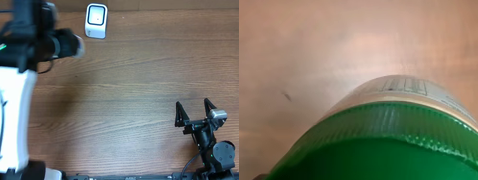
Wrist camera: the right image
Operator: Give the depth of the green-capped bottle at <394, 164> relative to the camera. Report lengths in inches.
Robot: 2.3 inches
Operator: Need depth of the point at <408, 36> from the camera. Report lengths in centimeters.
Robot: 42.6 centimeters
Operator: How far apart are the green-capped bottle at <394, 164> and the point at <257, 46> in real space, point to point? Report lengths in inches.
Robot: 14.3 inches
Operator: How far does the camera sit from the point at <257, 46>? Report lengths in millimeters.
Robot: 393 millimeters
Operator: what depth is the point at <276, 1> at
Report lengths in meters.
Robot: 0.401 meters
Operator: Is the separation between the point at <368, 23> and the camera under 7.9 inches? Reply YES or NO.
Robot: NO
